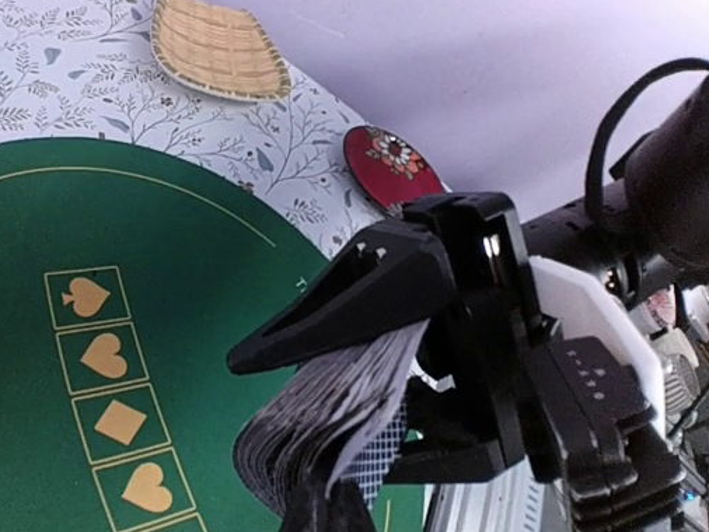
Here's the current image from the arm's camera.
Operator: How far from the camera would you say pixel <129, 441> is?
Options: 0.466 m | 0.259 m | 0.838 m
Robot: 0.259 m
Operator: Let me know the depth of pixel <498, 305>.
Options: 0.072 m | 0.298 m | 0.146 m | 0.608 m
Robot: 0.146 m
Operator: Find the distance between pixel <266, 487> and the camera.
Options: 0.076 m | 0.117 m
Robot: 0.117 m
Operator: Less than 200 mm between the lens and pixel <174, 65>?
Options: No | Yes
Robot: No
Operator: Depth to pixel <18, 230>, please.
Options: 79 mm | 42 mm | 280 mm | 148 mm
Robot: 280 mm
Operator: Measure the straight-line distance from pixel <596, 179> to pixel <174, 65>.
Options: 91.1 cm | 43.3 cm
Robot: 43.3 cm
